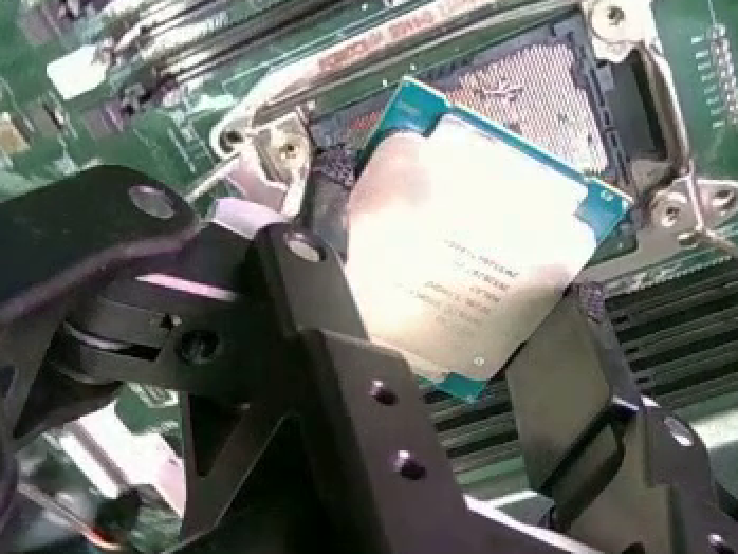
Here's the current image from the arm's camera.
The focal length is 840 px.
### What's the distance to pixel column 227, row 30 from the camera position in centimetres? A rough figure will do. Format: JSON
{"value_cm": 17}

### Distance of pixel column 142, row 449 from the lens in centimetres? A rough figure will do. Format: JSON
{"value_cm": 16}

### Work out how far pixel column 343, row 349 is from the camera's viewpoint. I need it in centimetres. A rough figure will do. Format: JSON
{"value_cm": 9}

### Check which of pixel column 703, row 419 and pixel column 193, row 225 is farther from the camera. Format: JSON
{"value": "pixel column 703, row 419"}

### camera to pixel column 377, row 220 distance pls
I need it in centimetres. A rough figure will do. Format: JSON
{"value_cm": 14}

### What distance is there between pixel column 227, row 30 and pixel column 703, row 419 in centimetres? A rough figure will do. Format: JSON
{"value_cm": 16}

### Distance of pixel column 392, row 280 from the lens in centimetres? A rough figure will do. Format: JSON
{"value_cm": 15}

